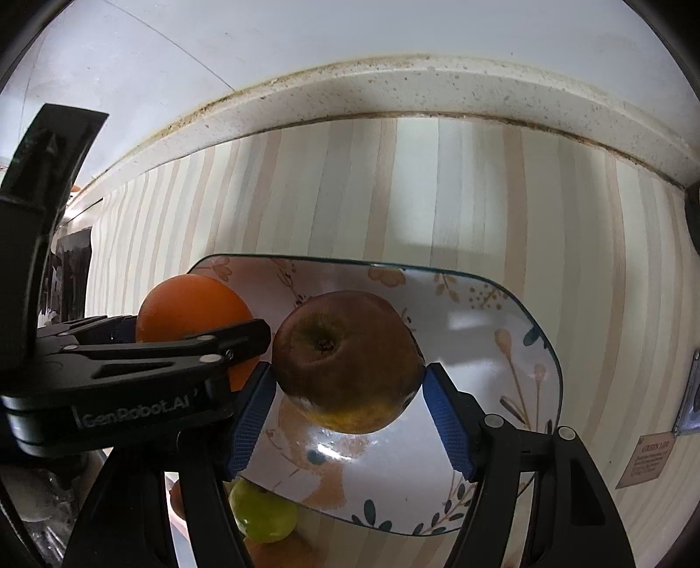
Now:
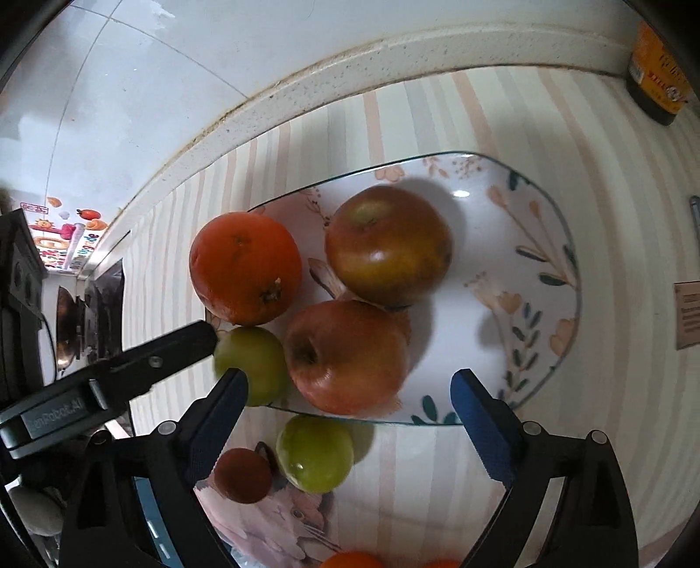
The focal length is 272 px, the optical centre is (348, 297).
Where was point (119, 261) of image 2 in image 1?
[89, 228]
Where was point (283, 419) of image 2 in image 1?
hidden
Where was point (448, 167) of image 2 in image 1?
[463, 291]
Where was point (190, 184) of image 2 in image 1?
[163, 172]
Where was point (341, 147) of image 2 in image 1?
[336, 191]
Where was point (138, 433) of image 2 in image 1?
hidden
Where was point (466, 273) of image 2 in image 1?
hidden
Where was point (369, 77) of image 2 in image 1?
[395, 100]
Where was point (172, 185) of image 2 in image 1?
[145, 167]
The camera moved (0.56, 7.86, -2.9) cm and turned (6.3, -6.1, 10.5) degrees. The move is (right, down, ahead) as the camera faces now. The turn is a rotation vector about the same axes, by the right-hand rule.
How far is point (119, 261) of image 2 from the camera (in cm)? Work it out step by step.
In image 1: (89, 228)
Lens distortion: too large to triangulate
Depth by eye ~ 44.4 cm
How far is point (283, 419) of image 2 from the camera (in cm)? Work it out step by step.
In image 1: hidden, so can't triangulate
Depth by eye ~ 21.1 cm
